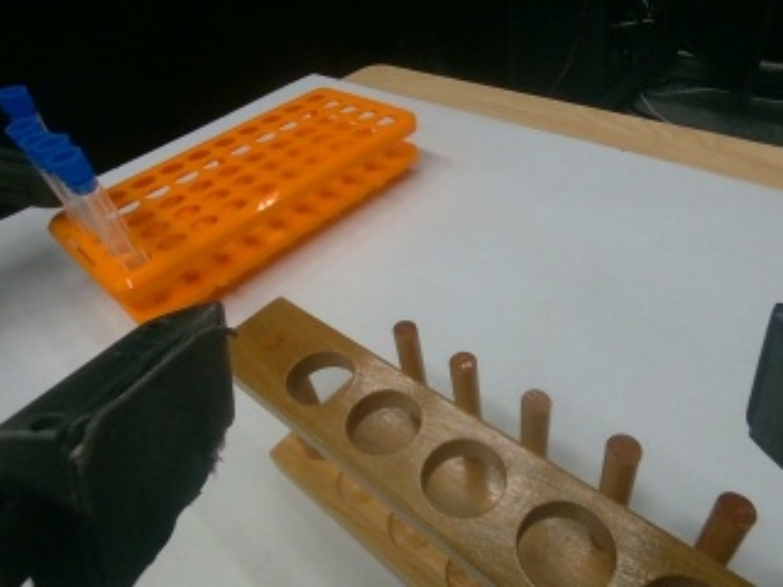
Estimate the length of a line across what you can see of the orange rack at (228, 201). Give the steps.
Physical span ≈ 23.6 cm
Edges: (93, 276), (415, 120)
Span in the image = √((415 - 93)² + (276 - 120)²) = 358 px
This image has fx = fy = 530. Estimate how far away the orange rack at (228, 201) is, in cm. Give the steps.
Distance = focal length · physical span / span in the image = 530 · 23.6 / 358 = 34.9 cm
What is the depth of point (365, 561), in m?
0.212
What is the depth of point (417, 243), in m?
0.363
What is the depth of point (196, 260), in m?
0.315
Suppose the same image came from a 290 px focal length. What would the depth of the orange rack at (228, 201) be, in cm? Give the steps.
Distance = focal length · physical span / span in the image = 290 · 23.6 / 358 = 19.1 cm
